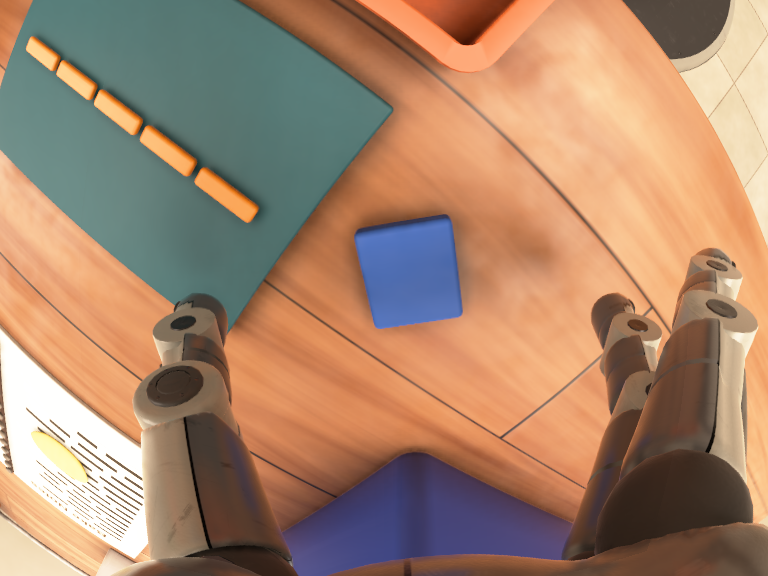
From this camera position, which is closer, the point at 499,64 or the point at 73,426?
the point at 499,64

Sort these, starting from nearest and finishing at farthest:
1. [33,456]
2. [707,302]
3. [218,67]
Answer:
1. [707,302]
2. [218,67]
3. [33,456]

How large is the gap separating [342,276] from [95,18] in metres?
0.21

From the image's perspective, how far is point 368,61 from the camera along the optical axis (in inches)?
6.25

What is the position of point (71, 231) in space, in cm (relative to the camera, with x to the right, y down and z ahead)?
(-20.9, -3.8, 20.0)

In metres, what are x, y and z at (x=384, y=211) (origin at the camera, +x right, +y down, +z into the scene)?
(0.000, -0.038, 0.191)

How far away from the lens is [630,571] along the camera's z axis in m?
0.03

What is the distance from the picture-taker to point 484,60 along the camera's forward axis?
11.9 cm

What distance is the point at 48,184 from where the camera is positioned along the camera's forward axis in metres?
0.17

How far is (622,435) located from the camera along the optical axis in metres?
0.08

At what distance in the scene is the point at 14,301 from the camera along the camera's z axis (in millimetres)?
228

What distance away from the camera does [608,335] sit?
0.13 m

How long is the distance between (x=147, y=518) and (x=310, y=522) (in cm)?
27.9

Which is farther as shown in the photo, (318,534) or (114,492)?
(114,492)

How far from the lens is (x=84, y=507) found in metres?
0.37

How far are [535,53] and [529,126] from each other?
1.46 inches

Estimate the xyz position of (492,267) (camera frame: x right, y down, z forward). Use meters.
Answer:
(0.058, -0.011, 0.201)

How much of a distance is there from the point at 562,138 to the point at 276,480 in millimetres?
320

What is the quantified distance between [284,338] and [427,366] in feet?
0.29

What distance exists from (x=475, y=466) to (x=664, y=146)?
25.4cm

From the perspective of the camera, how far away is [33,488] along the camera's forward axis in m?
0.38

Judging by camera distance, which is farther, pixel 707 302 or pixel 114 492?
pixel 114 492

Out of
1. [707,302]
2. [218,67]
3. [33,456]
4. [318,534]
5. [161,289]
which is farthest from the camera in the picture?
[33,456]
